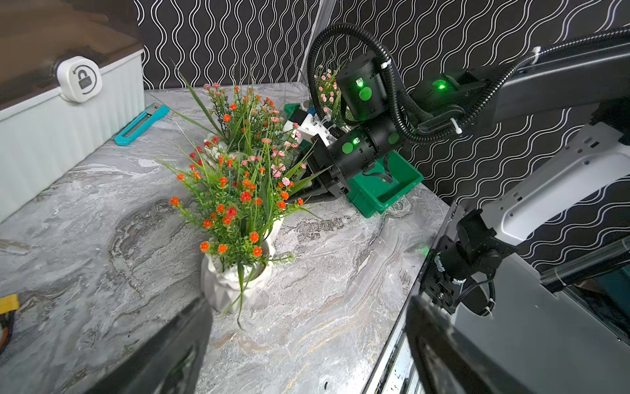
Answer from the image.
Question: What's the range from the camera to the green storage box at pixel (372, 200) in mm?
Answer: 497 millimeters

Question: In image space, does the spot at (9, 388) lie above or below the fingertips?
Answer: below

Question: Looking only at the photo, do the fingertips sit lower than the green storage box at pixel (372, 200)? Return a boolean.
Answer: true

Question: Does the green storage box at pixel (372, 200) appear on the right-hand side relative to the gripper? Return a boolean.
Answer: true

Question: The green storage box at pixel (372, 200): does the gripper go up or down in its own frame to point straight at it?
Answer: down

